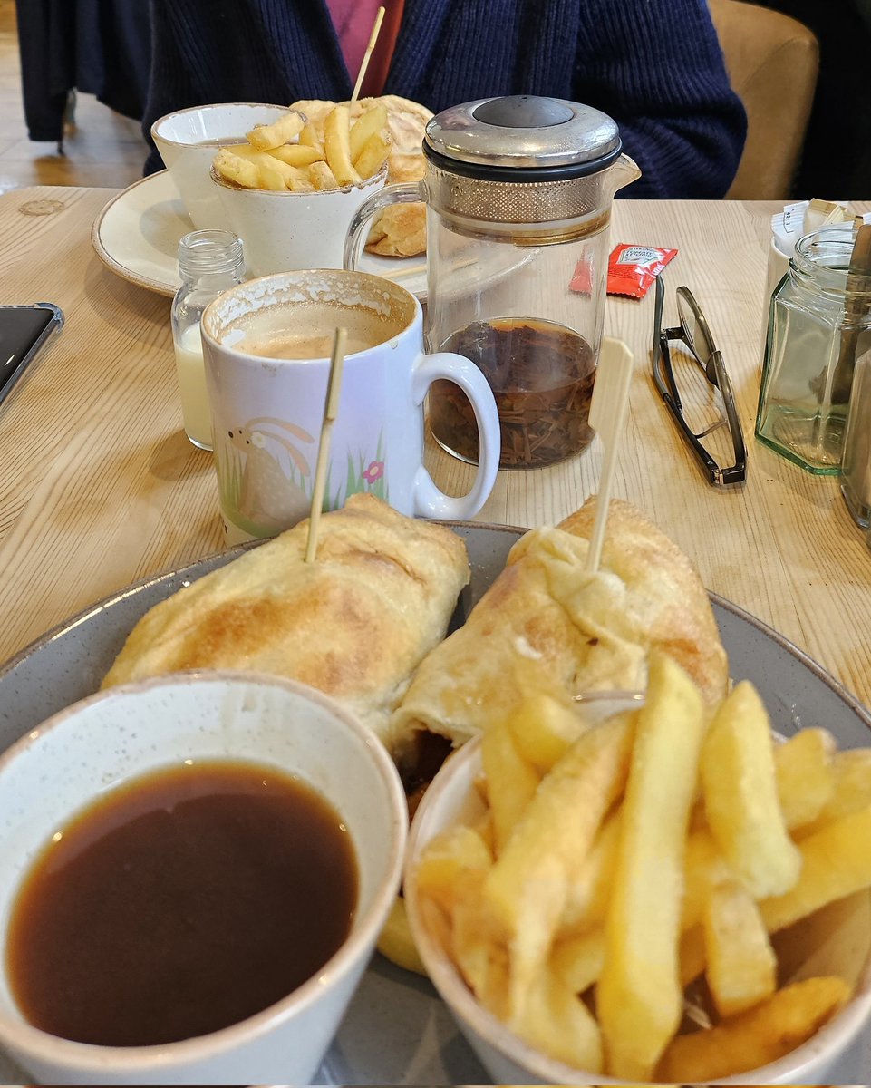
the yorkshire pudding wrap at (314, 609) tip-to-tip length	12 centimeters
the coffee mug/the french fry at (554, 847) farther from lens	The coffee mug
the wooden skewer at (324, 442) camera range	46 centimeters
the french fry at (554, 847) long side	8 centimeters
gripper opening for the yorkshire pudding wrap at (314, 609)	7 centimeters
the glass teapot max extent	15 centimeters
